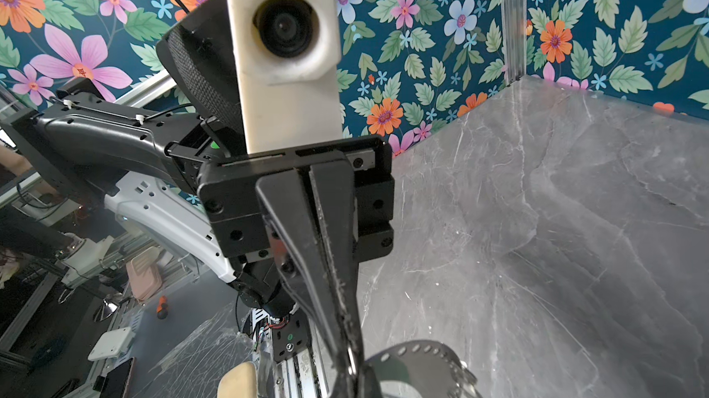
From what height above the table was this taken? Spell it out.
forty-one centimetres

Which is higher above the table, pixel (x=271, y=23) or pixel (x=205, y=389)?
pixel (x=271, y=23)

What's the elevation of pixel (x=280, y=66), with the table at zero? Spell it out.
thirty-nine centimetres

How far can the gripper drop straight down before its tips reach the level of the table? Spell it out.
thirty-one centimetres

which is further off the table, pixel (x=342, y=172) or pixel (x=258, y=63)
pixel (x=258, y=63)

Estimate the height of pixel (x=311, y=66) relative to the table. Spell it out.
thirty-eight centimetres

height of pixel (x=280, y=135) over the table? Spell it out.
thirty-six centimetres

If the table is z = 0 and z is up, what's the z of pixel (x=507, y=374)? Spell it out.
zero centimetres

